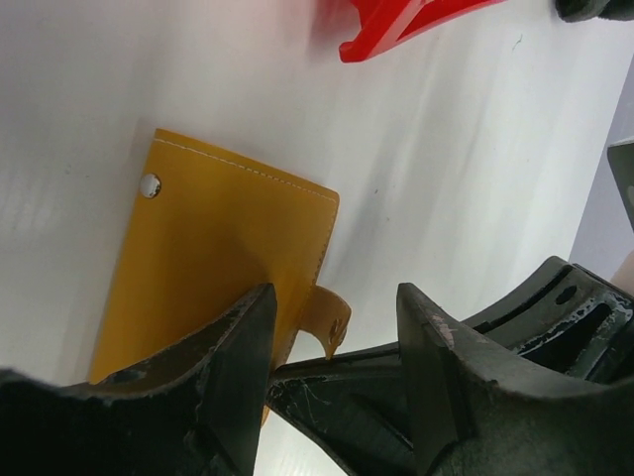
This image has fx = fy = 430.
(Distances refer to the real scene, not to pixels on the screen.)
Query: Distance from the spot at [160, 59] to the spot at [630, 47]?
Result: 64.7 centimeters.
Query: Distance from the spot at [114, 440] to the spot at [594, 89]?
Result: 56.3 centimeters.
Query: Distance from the spot at [507, 82] to the spot at [336, 47]?
Result: 17.9 centimeters.
Query: How far away does the spot at [507, 82] sit from the point where this was shot?
Result: 29.2 centimeters.
Query: Estimate the camera's range to the spot at [594, 89].
Result: 46.0 centimeters.
